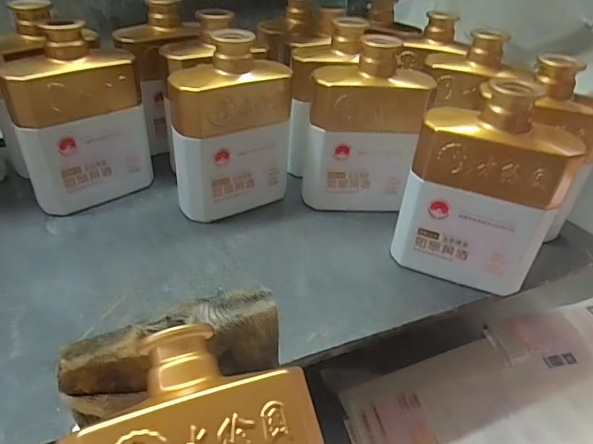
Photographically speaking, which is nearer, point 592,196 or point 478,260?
point 478,260

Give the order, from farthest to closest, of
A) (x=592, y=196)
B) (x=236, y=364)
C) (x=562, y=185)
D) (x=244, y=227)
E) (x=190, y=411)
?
1. (x=592, y=196)
2. (x=244, y=227)
3. (x=562, y=185)
4. (x=236, y=364)
5. (x=190, y=411)

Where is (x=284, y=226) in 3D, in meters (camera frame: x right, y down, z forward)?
(-0.012, 0.005, 0.447)

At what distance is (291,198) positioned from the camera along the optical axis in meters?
0.491

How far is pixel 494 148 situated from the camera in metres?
0.320

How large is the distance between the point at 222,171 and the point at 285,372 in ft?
0.798

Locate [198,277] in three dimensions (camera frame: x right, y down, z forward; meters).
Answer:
(-0.083, 0.047, 0.382)

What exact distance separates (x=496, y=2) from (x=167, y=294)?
907 millimetres

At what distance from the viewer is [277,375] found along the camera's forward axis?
0.213 m

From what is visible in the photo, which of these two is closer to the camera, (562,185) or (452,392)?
(562,185)

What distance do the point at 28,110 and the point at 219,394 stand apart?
305 mm

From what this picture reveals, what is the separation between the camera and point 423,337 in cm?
47.9

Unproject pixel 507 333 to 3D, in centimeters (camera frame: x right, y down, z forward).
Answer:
(23.9, 12.7, 50.8)

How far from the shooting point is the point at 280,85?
0.403 m

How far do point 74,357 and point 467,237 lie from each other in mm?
293

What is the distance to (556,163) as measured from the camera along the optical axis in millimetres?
308

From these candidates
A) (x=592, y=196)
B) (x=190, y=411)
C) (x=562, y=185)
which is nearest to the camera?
(x=190, y=411)

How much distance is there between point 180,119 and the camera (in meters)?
0.383

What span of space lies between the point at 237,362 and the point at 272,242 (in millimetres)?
171

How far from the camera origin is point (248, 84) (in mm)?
385

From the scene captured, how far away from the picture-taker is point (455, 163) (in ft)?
1.101

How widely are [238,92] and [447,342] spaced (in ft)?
1.110
